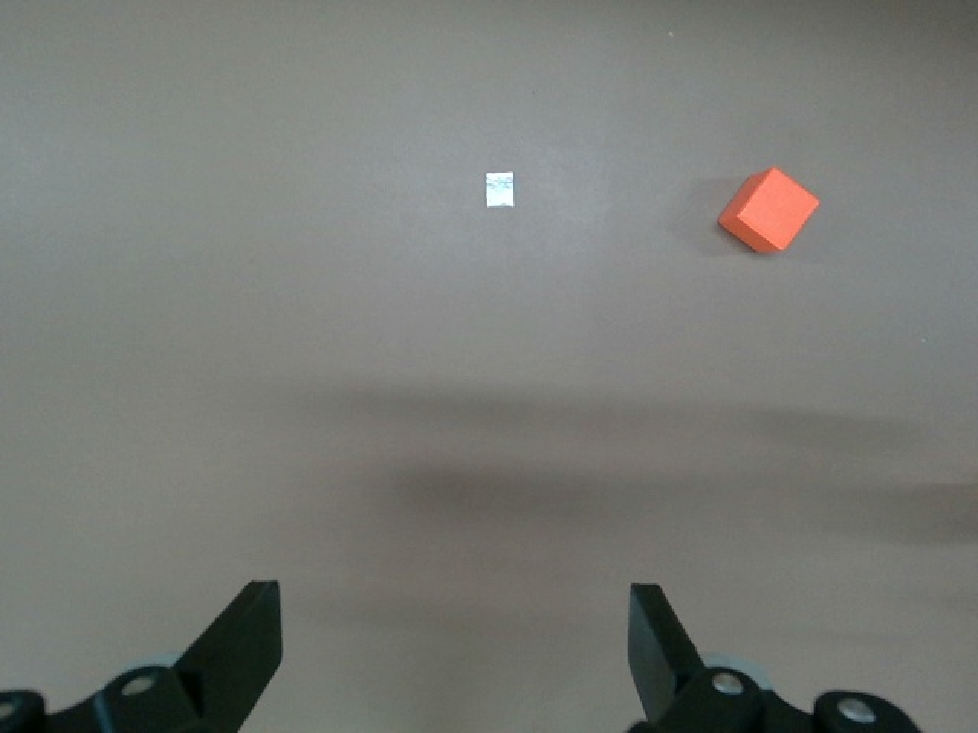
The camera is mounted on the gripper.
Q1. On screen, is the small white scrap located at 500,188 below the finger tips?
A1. no

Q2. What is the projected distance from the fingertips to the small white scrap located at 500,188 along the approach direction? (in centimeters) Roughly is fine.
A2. 38 cm

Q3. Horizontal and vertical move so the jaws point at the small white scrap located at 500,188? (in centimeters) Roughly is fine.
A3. 2 cm right, 19 cm up

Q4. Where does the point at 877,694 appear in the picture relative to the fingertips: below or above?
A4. below

